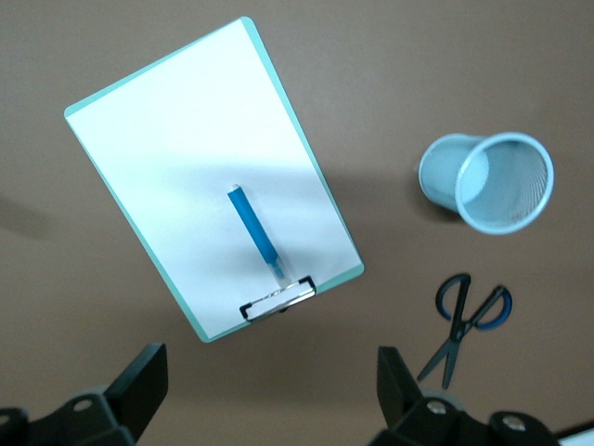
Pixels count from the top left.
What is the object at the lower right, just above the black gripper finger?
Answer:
A pair of scissors
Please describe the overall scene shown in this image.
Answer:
The image shows a plain brownish surface viewed from above, on which several stationery items are arranged. A clipboard holding white paper lies on the left with a pen-like item on top of it, while a mesh cup lying on its side and a pair of scissors are on the right. Parts of a black gripper are visible along the lower edge.
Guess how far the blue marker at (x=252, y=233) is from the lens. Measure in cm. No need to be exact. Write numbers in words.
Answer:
Forty centimetres
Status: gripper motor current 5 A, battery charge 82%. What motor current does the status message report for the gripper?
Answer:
The reported gripper motor current is 5 A.
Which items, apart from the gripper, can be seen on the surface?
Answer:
Clipboard with paper, blue marker, mesh cup, scissors
